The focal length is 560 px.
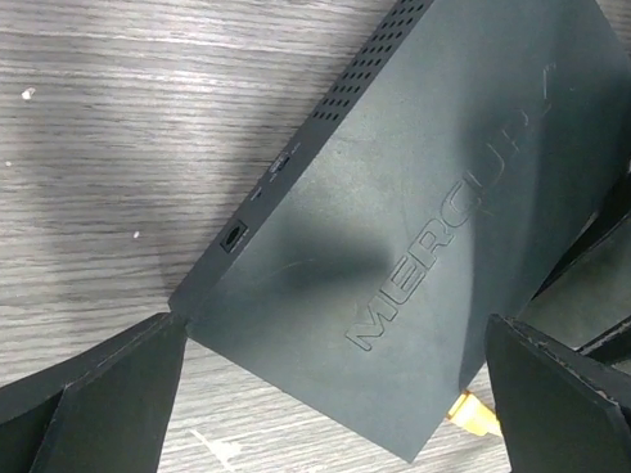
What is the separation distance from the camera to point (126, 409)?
111mm

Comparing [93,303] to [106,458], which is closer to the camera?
[106,458]

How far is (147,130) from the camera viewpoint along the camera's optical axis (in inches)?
6.28

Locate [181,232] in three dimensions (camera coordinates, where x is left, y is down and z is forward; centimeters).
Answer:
(4.0, -0.1, 17.0)

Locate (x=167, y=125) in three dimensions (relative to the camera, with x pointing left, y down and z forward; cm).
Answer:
(4.2, -3.2, 16.1)

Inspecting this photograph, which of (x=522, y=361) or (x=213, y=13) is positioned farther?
(x=213, y=13)

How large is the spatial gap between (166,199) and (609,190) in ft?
0.507

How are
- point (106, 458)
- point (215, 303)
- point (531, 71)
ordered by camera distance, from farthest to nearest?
point (531, 71) → point (215, 303) → point (106, 458)

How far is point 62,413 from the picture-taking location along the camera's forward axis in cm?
8.6

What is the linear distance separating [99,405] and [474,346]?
0.131m

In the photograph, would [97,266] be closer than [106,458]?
No

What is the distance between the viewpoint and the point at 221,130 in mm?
167

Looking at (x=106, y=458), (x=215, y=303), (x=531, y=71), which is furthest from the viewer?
(x=531, y=71)

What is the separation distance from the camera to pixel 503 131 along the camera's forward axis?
0.174 meters

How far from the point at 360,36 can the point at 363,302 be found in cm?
8.4

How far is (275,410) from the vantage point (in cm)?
19.7

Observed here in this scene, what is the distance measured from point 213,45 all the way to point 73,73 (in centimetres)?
3.8

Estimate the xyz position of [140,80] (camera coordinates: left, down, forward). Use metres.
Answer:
(0.048, -0.043, 0.156)

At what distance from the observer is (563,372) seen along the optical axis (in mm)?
97

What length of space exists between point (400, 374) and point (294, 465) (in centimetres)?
6.0

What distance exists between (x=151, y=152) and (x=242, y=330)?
0.057 meters

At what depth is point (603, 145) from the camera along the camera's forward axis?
19.0 cm

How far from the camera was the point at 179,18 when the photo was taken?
156 mm
